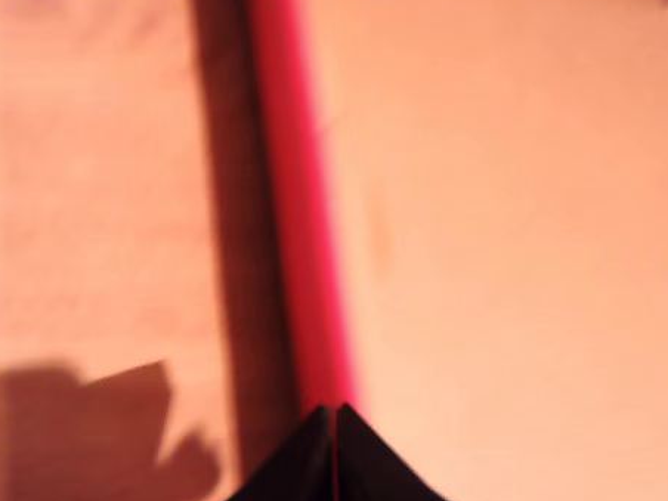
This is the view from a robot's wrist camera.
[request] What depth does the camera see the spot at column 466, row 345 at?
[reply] approximately 19.8 centimeters
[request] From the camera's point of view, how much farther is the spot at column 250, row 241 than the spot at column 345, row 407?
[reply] approximately 6.5 centimeters
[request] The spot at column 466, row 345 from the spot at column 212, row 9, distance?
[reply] approximately 12.4 centimeters
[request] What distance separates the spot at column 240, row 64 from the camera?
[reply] approximately 20.2 centimeters
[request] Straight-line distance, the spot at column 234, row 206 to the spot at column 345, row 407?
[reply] approximately 8.3 centimeters
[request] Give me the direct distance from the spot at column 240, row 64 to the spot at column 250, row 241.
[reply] approximately 5.4 centimeters
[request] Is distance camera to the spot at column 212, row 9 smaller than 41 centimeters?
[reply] yes
